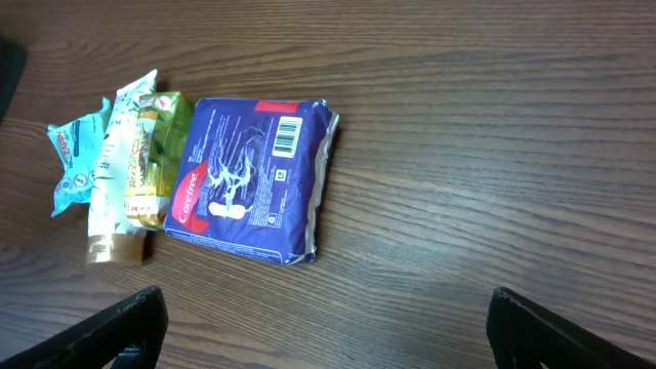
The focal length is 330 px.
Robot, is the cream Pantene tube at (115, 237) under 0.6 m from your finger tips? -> yes
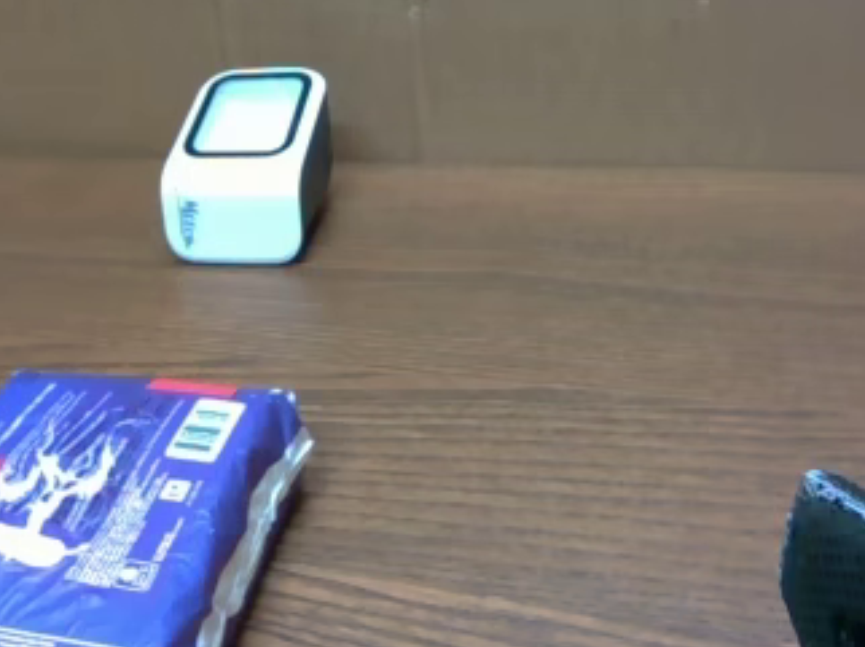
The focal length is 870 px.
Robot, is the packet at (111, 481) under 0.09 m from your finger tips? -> no
